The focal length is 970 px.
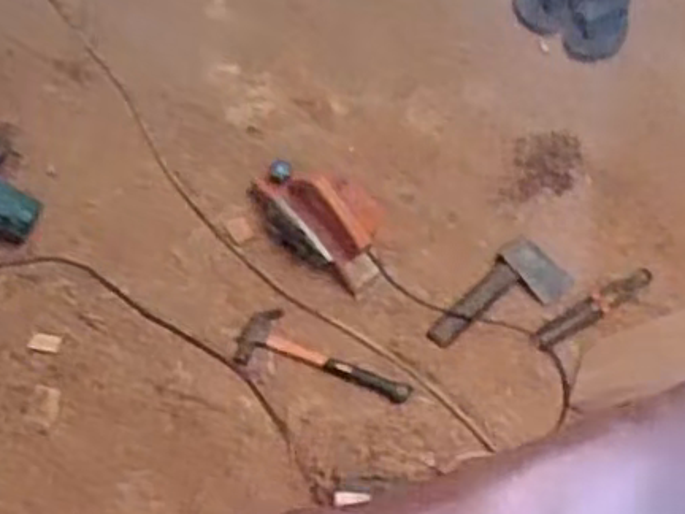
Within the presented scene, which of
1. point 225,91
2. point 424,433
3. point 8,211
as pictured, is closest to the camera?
point 424,433

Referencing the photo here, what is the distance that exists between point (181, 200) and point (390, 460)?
1.936ft

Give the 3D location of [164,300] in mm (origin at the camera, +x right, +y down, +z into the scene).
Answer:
(-285, 70, 1564)

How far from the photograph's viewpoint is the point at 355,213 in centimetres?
158.7

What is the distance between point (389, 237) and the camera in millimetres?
1612

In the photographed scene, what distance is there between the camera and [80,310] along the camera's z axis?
153.9cm

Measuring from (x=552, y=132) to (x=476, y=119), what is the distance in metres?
0.141

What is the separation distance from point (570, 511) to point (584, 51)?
1.655 m

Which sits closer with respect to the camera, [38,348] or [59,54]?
[38,348]

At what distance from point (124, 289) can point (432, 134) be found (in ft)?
2.001

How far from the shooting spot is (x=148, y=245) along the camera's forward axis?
1.622 meters

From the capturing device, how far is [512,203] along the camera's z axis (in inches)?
66.59

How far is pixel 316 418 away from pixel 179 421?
20.4cm

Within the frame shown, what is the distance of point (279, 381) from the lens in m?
1.490

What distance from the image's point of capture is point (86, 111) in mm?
1750

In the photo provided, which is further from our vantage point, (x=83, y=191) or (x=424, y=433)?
(x=83, y=191)

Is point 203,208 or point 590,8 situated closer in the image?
point 203,208

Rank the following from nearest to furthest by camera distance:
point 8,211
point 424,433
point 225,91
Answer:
1. point 424,433
2. point 8,211
3. point 225,91

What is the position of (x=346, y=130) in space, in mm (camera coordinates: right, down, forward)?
(7, -232, 1789)

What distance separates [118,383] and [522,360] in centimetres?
62.2

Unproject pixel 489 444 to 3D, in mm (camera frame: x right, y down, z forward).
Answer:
(218, 280, 1439)

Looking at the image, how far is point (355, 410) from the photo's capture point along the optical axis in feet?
4.793

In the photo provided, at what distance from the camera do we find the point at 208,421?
1462mm
